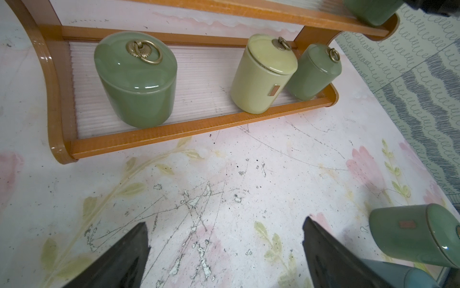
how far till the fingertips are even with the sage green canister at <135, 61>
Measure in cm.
The approach depth from the fingertips to the sage green canister at <135, 61> is about 10.1 centimeters.
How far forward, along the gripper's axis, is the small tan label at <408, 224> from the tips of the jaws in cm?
Ignoring sideways offset, the small tan label at <408, 224> is ahead of the fingertips along the gripper's axis by 10.9 centimeters.
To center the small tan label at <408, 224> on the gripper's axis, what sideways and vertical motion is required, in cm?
Aligning the claw with the small tan label at <408, 224> in the tool frame takes 28.8 centimeters to the right and 14.0 centimeters down.
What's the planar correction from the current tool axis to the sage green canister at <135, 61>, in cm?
Aligning the claw with the sage green canister at <135, 61> in the end effector's frame takes 8.4 centimeters to the left and 8.1 centimeters up.
